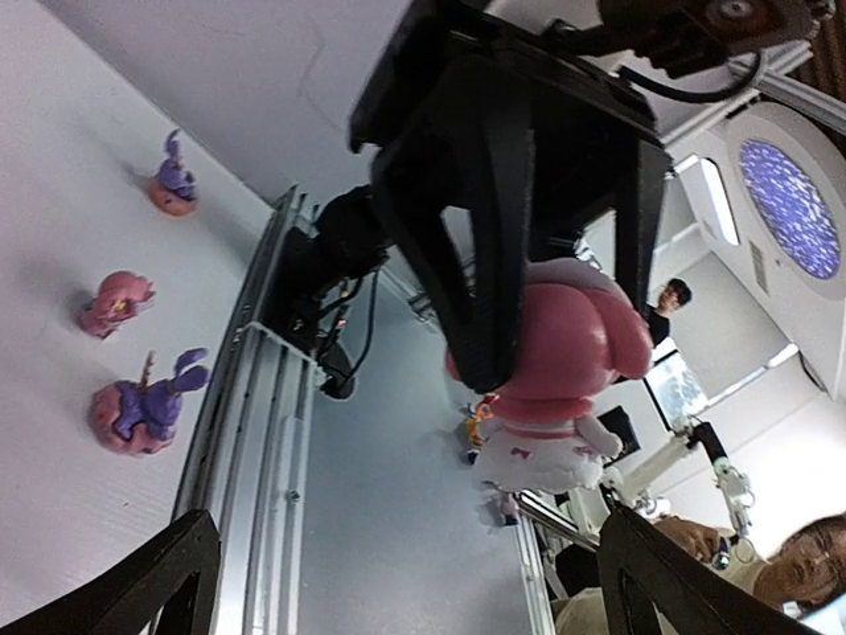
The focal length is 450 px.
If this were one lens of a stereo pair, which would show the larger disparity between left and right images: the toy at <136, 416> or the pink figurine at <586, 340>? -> the pink figurine
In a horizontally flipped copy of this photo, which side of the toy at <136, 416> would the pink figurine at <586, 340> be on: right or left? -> left
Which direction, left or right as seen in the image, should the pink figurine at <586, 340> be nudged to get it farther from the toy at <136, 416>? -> right
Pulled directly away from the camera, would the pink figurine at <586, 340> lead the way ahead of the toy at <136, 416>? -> no
